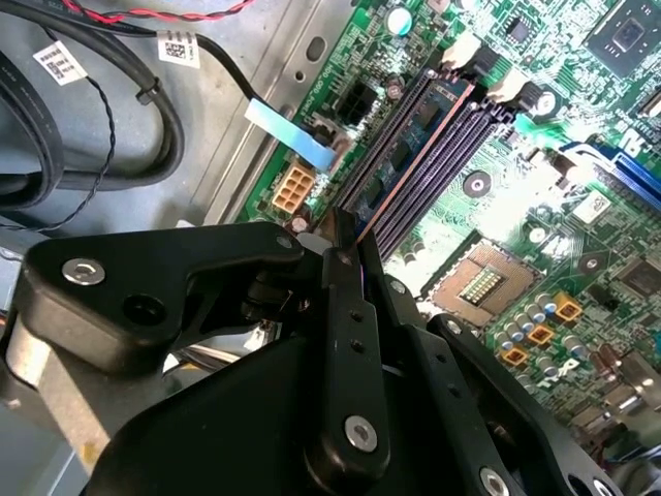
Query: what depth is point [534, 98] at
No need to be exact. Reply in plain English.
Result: Point [534, 98] sits 0.14 m from the camera.
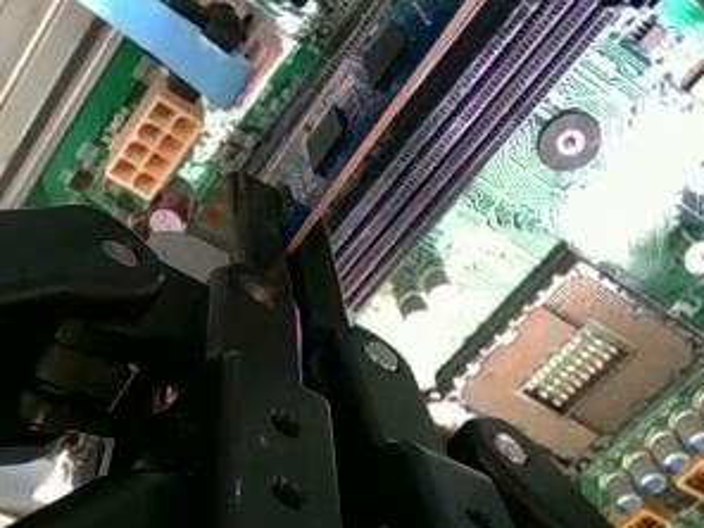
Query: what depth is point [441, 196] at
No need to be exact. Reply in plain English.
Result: Point [441, 196] sits 0.18 m from the camera.
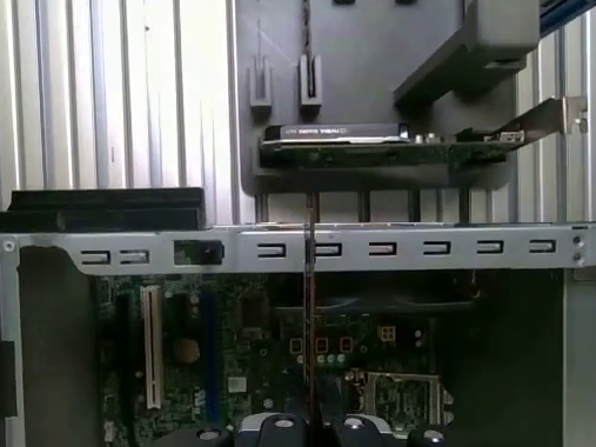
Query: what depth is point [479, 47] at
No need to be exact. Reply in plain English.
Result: Point [479, 47] sits 0.22 m from the camera.
